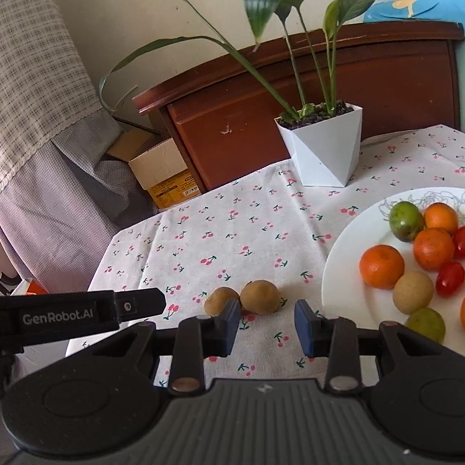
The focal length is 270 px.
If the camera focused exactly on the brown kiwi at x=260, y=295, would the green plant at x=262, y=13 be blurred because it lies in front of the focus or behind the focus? in front of the focus
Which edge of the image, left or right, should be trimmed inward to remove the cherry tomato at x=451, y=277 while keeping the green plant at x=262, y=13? right
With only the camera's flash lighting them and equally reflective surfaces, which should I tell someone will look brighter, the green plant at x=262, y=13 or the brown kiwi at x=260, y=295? the green plant
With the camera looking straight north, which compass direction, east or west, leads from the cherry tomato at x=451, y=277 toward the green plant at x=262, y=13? west
